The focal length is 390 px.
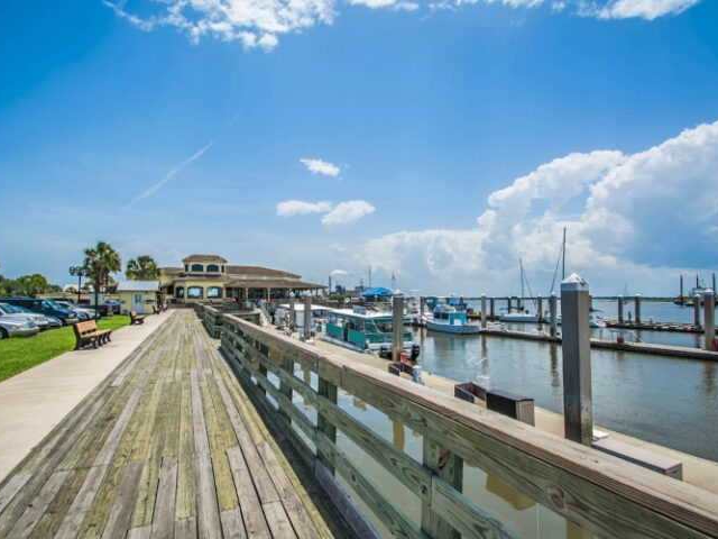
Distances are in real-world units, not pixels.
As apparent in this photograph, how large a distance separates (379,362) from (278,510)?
48.1ft

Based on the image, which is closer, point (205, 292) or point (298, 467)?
point (298, 467)

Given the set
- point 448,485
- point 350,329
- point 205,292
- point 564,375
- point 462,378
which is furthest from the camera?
point 205,292

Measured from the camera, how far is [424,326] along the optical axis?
43308 mm

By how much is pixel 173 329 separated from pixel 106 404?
12.2 meters

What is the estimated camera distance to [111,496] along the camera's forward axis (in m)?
2.92

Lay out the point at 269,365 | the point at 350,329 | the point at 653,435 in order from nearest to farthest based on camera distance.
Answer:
the point at 269,365
the point at 653,435
the point at 350,329

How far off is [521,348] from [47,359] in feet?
90.3

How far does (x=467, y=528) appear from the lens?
1.59 m

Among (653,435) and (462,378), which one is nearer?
(653,435)

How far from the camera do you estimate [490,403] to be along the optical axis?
791 centimetres

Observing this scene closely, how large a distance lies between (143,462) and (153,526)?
1115 millimetres

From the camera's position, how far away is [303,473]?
3.33 metres

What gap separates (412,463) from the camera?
79.4 inches

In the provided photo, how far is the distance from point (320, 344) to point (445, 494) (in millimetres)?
22911

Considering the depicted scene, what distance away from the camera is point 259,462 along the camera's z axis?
139 inches

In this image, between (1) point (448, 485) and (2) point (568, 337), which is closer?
(1) point (448, 485)

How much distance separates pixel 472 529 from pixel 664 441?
1289 centimetres

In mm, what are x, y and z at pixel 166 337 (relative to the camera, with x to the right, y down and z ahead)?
(-6818, 2430, 13591)

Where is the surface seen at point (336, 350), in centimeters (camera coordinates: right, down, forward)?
(-124, 433, 2054)

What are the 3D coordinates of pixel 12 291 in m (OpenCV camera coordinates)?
(-70.23, 4.60, 76.91)

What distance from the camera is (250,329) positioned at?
20.0 ft

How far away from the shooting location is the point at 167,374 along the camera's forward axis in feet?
23.9
